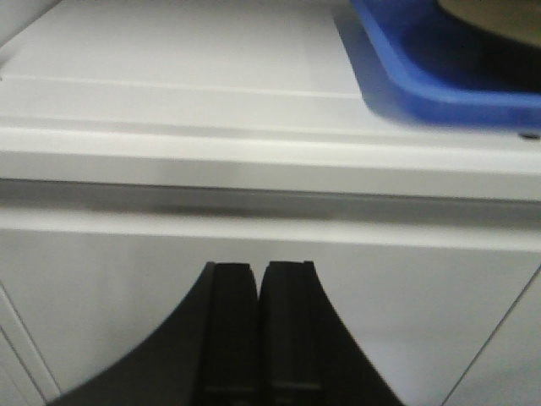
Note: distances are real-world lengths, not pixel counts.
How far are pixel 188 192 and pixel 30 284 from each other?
175 mm

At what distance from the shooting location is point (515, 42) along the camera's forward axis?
29.0 centimetres

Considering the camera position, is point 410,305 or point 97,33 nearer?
point 410,305

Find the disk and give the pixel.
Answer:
[499,13]

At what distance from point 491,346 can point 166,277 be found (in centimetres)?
30.8

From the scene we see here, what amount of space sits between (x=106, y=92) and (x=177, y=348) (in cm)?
28.1

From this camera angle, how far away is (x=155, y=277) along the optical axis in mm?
340

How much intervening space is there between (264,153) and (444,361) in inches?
11.82

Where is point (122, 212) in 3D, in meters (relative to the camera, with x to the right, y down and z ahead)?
(-0.102, 0.021, 0.308)

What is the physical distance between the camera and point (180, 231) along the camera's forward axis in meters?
0.310

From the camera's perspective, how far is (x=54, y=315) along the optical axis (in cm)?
37.9

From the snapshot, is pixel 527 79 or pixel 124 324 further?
pixel 124 324

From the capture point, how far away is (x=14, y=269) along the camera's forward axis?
339 millimetres

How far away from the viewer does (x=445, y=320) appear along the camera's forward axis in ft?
1.204

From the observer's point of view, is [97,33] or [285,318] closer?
[285,318]

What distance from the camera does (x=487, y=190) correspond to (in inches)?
10.93

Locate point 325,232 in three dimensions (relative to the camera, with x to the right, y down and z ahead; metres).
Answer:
(0.048, 0.036, 0.310)

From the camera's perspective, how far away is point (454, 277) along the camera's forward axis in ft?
1.091
